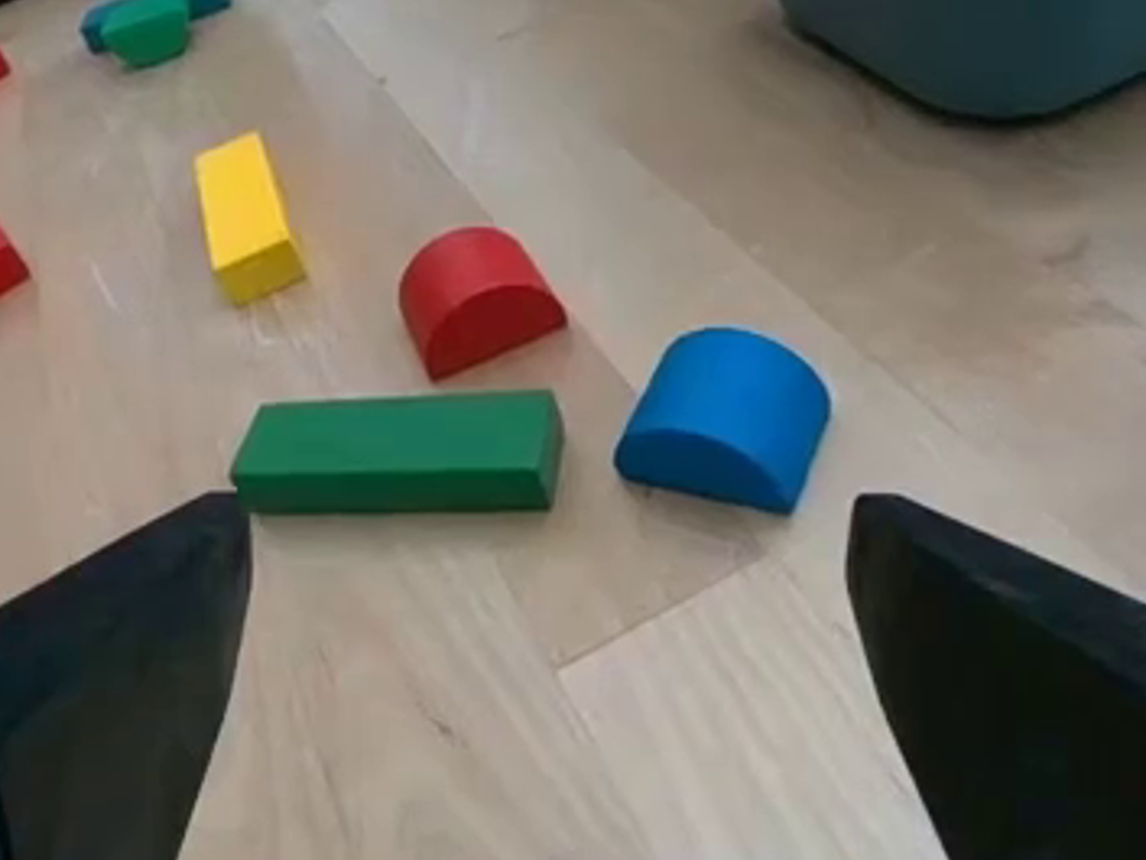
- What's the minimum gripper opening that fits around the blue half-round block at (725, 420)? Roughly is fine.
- roughly 36 mm
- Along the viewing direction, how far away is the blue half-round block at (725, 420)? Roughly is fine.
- roughly 203 mm
